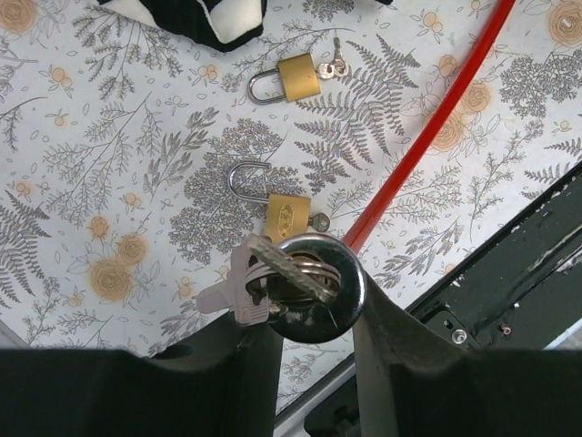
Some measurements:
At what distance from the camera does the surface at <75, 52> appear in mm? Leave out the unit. 382
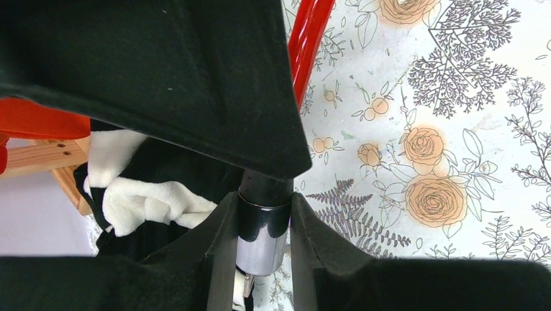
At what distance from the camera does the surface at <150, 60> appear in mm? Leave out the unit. 73
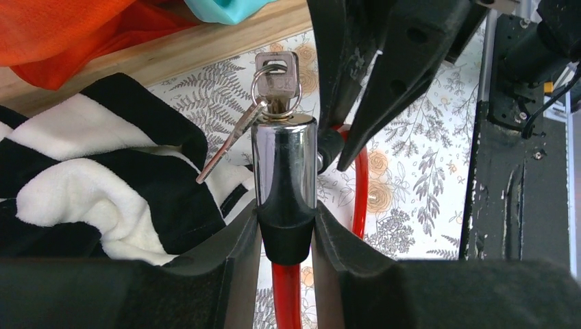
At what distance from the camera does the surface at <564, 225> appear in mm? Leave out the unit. 347
